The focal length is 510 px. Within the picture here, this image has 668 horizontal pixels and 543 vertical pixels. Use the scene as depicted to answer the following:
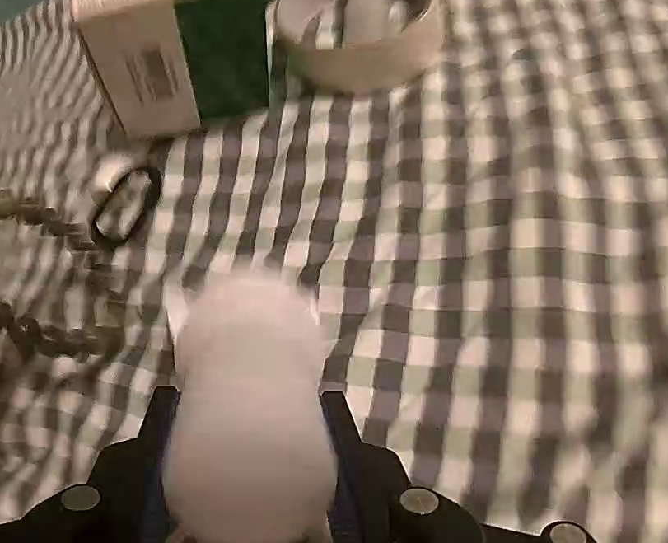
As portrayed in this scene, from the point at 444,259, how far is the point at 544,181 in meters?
0.047

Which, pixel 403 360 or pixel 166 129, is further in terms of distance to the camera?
pixel 166 129

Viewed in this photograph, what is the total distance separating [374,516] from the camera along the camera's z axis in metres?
0.077

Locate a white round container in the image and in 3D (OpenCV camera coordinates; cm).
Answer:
[366, 41], at (1.6, -9.7, 20.2)

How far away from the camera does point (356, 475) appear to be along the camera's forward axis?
8.6 centimetres

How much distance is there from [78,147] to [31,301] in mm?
108

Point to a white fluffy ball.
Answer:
(250,461)

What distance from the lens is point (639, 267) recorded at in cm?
14.9

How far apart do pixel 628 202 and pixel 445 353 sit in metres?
0.086

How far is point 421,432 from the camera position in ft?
0.502

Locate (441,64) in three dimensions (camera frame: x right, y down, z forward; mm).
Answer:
(52, -93, 215)

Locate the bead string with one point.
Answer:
(36, 334)

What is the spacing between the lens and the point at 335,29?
0.800 feet

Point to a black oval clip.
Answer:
[127, 206]

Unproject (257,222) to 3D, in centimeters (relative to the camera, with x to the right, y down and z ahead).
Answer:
(-3.2, -2.1, 21.3)

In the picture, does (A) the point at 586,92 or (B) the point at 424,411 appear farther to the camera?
(A) the point at 586,92

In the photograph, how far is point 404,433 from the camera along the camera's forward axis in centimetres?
15.5

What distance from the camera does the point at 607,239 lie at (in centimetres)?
15.6

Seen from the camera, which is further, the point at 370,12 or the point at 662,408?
the point at 370,12

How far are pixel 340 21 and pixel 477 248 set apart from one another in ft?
0.486

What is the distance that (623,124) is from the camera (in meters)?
0.173
